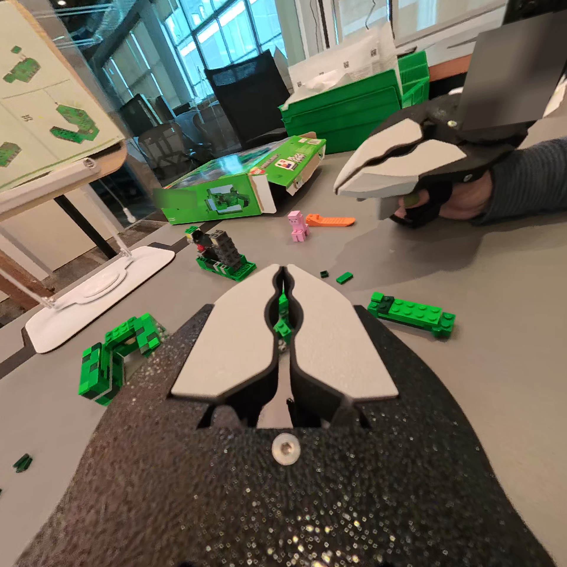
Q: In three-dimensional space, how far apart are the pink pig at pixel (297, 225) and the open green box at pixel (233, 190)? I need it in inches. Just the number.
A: 7
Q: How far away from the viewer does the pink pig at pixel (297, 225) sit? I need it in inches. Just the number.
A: 13
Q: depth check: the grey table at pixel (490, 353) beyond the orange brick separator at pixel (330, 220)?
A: no
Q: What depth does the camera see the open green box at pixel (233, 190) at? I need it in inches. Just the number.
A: 17
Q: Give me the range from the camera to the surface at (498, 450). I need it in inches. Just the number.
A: 5
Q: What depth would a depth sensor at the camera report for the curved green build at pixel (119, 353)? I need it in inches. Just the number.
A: 10
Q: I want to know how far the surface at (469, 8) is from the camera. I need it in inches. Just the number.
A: 103
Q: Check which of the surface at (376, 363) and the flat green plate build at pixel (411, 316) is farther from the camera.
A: flat green plate build at pixel (411, 316)
